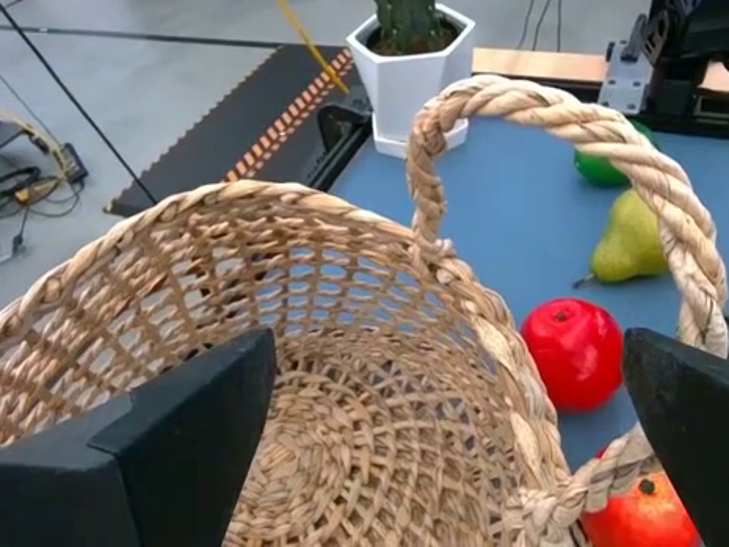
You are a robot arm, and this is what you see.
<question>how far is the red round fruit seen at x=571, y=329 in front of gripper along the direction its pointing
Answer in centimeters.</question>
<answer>23.6 cm</answer>
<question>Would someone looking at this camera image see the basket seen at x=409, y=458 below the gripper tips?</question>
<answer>yes</answer>
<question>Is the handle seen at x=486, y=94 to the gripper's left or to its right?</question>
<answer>right</answer>
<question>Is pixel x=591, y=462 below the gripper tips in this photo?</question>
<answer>yes</answer>
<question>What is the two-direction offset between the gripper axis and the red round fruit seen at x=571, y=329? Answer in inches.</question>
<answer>right 4.4 in; down 4.4 in</answer>
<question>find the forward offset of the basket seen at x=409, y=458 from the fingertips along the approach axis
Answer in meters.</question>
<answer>0.212 m</answer>
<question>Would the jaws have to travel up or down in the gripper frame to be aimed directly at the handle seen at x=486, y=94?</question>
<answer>up</answer>
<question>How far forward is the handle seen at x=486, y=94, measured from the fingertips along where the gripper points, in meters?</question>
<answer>0.043 m</answer>
